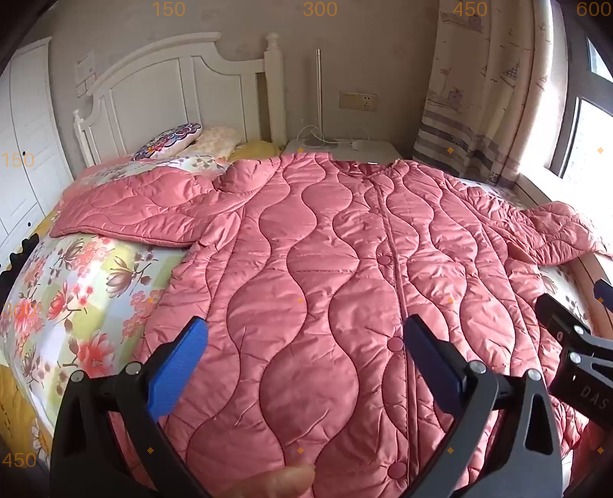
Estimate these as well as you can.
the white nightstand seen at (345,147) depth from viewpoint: 0.97m
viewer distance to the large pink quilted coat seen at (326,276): 0.24m
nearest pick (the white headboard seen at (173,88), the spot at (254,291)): the spot at (254,291)
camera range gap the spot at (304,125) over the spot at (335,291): 0.81m
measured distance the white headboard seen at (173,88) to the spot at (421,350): 1.39m
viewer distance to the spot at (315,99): 0.95m
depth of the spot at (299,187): 0.38m
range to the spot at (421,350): 0.09m
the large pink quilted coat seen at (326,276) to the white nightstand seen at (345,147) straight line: 0.88m
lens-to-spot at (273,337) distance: 0.20m
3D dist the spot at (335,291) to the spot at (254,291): 0.08m
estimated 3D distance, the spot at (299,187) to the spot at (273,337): 0.26m
